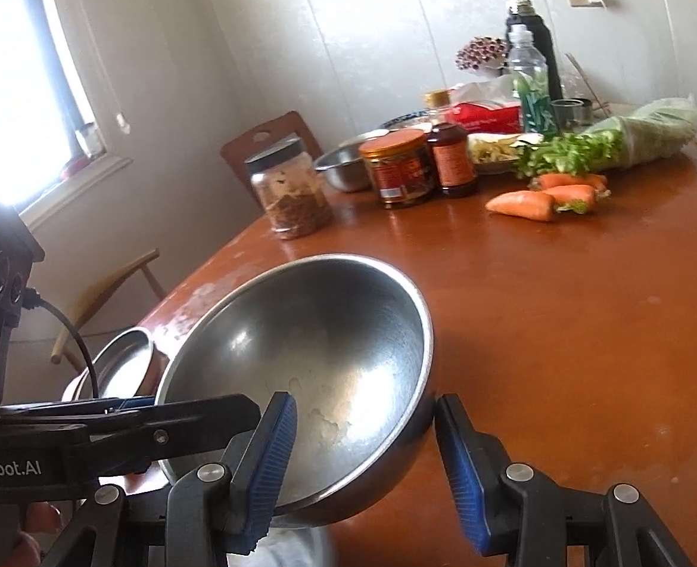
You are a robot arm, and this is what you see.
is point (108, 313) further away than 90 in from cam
No
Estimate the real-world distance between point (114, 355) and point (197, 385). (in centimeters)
30.6 cm
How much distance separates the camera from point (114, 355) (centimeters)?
37.6 cm
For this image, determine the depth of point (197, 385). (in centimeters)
16.0 cm
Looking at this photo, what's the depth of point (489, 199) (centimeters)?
46.5 cm
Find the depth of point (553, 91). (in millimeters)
589 mm
